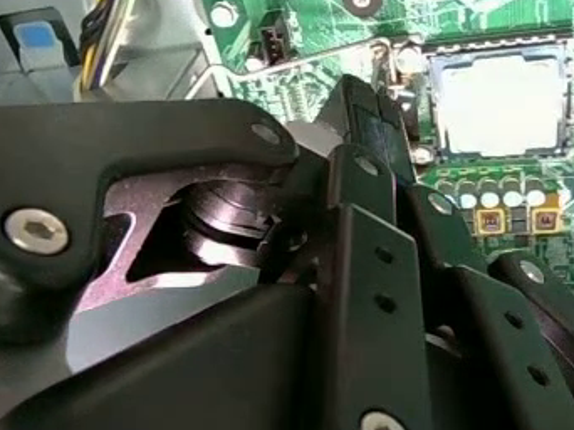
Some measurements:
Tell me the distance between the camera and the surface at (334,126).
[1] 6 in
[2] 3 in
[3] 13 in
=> [1]
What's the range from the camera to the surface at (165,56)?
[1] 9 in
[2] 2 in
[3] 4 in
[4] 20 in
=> [1]
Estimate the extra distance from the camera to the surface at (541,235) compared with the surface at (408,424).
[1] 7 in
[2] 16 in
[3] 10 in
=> [1]
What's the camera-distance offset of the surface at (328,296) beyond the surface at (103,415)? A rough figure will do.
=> 1 in
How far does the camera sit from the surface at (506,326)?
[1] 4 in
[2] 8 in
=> [1]
